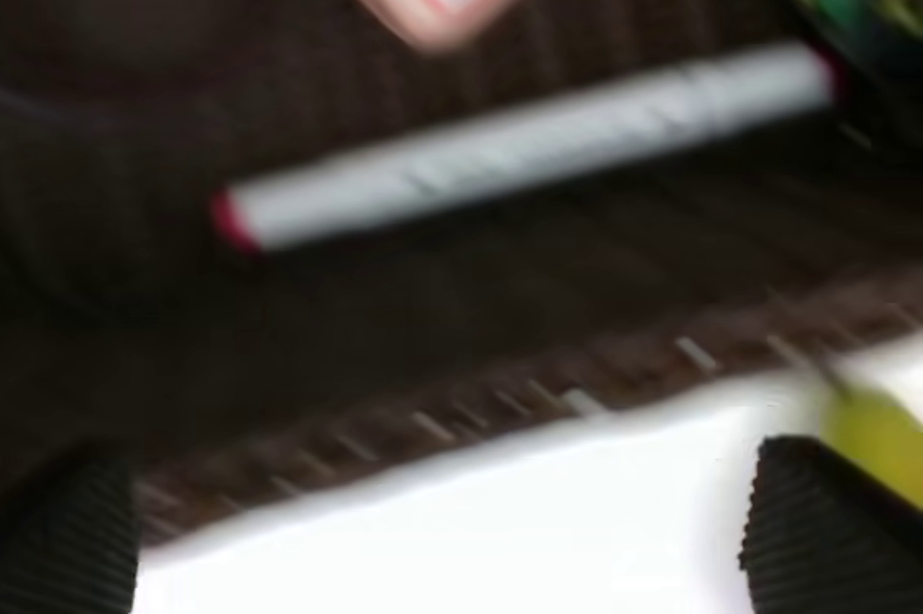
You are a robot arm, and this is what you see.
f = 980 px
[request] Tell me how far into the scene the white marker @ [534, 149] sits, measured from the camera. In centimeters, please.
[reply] The camera sees the white marker @ [534, 149] at a depth of 25.0 cm.
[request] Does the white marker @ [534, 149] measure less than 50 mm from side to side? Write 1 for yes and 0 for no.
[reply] 1
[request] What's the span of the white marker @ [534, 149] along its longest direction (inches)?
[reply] The estimate for the length of the white marker @ [534, 149] is 6.4 in.
